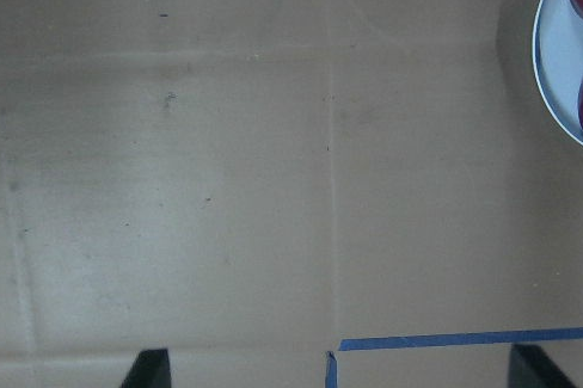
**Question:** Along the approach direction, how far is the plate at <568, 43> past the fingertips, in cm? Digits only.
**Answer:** 25.8

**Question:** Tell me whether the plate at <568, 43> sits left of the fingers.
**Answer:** no

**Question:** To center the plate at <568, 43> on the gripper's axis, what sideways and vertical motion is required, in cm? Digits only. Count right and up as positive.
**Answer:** (18.4, 11.8)

